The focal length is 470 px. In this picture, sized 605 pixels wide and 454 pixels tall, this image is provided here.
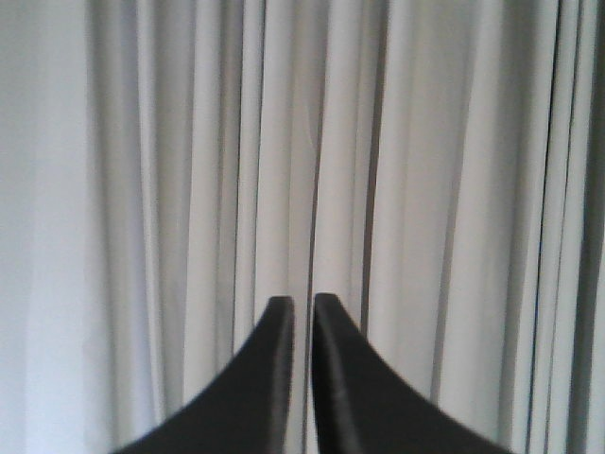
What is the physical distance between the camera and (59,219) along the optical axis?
83.2cm

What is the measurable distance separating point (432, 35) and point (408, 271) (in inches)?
17.56

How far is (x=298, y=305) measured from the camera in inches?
36.58

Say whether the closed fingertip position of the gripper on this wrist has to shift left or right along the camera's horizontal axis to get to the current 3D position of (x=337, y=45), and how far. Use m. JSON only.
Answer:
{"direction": "right", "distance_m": 0.059}

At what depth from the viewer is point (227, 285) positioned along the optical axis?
92.5 cm

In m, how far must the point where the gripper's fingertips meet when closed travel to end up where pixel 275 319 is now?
0.022

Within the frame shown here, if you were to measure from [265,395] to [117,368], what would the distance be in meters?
0.912

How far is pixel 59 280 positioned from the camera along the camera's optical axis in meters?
0.833

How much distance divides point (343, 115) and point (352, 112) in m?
0.018

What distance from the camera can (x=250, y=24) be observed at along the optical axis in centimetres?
85.6

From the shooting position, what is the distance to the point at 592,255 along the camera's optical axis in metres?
0.861

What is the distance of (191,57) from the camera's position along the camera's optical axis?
88.0 cm

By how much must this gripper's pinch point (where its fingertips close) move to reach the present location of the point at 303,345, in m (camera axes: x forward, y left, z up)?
(0.816, 0.000, -0.237)

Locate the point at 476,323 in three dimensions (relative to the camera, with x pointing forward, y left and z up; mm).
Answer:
(882, -322, -210)

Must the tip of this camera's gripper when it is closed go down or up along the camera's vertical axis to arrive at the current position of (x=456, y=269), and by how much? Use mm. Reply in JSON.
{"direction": "down", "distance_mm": 77}

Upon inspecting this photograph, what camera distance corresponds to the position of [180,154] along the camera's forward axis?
901 mm

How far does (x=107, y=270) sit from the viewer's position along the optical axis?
2.789 ft

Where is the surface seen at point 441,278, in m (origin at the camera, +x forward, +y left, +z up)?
(0.914, -0.267, -0.130)

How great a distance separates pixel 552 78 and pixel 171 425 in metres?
0.967

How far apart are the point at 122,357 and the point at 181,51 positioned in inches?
23.01

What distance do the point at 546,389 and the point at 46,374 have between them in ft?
2.940

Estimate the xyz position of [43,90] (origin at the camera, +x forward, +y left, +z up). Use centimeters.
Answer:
(83.4, 45.9, 21.4)
